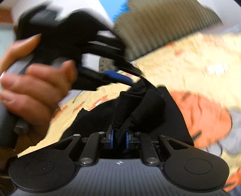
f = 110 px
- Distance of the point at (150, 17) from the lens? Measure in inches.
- 38.1 inches or so.
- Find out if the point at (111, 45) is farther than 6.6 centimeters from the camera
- yes
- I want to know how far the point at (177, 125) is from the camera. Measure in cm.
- It's roughly 12.7 centimeters from the lens.
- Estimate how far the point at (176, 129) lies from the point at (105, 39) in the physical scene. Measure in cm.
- My estimate is 13.4 centimeters.
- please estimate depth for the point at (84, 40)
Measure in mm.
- 110 millimeters.
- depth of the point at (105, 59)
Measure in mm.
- 1162 millimeters from the camera.
